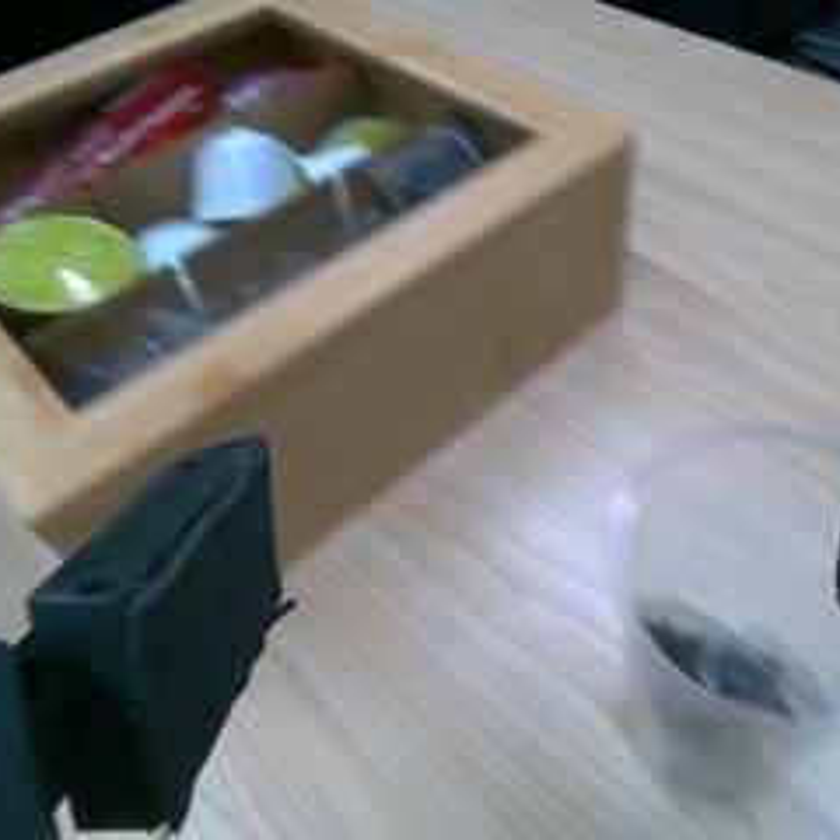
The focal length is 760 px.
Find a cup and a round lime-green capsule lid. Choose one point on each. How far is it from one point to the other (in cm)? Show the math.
Cup: pixel (246, 169), depth: about 29.7 cm
Round lime-green capsule lid: pixel (50, 264), depth: about 26.7 cm
Gap across the image: about 7.4 cm
Depth gap = 29.7 - 26.7 = 3.0 cm
Distance = sqrt(gap across the image^2 + depth gap^2) = sqrt(7.4^2 + 3.0^2) = 8.0 cm
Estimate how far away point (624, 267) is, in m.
0.32
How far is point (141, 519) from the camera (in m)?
0.08
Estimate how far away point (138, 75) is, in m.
0.35
